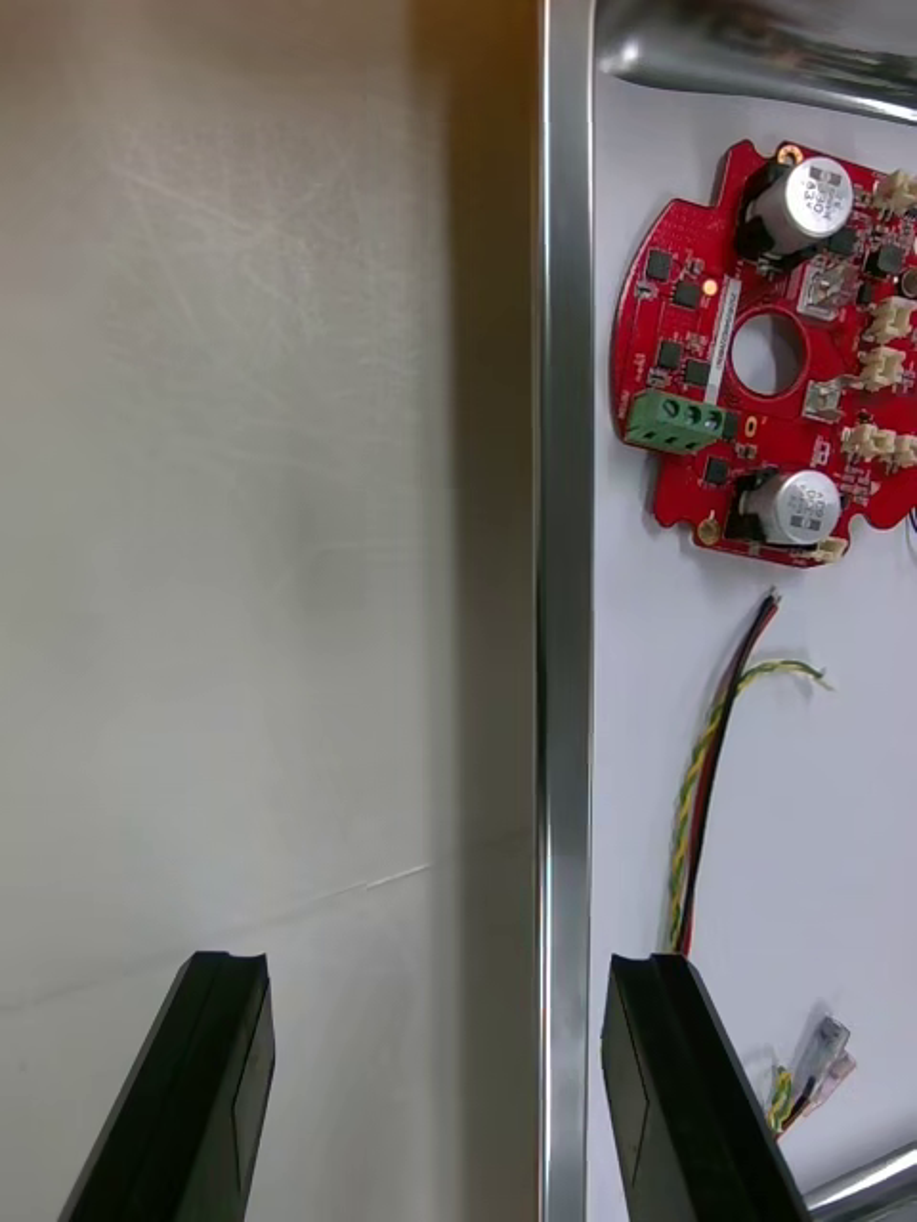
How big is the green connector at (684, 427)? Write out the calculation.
Physical size ≈ 2.2 cm
Endpoints: (631, 412), (721, 438)
Apparent size = √((721 − 631)² + (438 − 412)²) = 94 px
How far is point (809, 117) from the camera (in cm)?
17.5
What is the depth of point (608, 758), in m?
0.180
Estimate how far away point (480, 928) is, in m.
0.173
